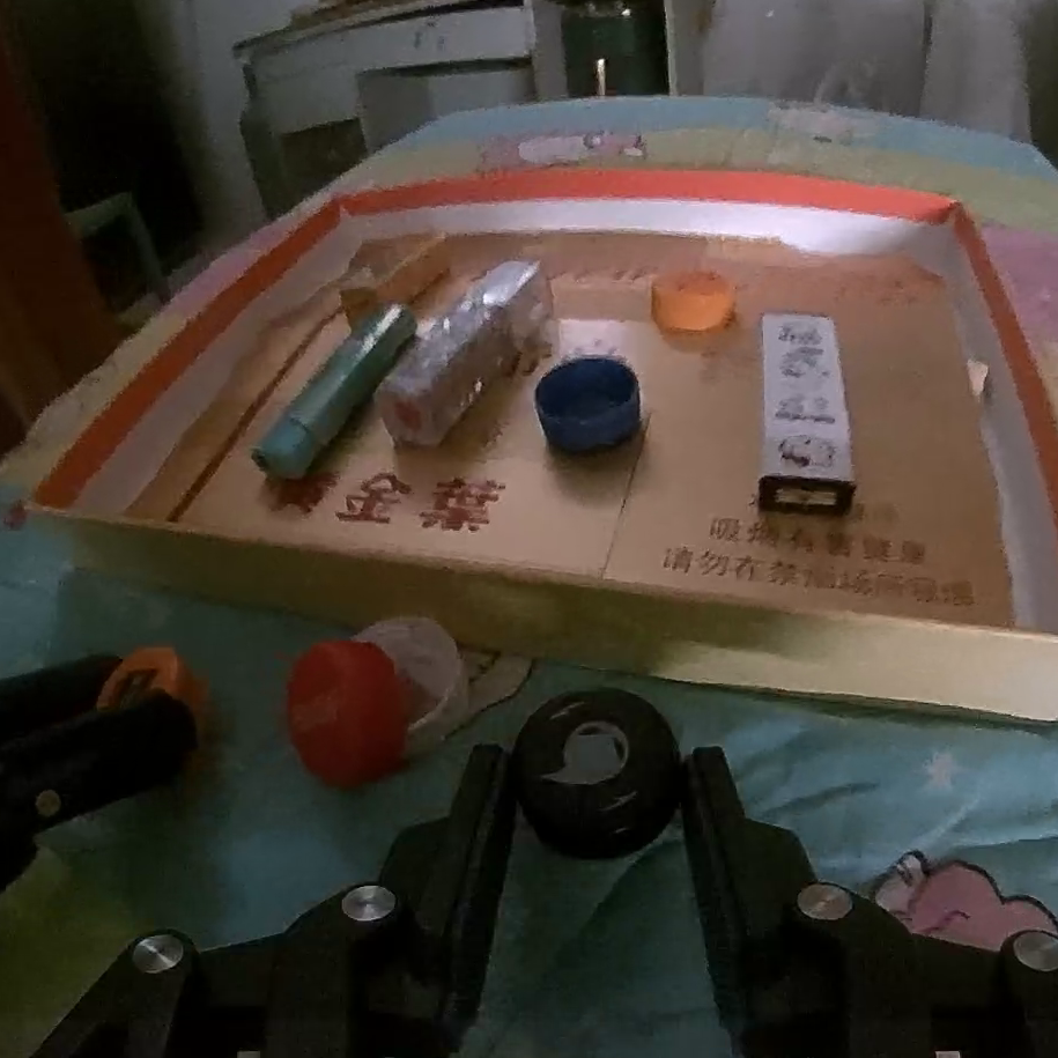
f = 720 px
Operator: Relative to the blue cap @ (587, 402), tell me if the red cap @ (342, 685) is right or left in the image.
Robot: left
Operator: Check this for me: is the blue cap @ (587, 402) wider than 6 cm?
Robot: no
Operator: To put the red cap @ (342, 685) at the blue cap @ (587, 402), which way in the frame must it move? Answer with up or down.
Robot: up
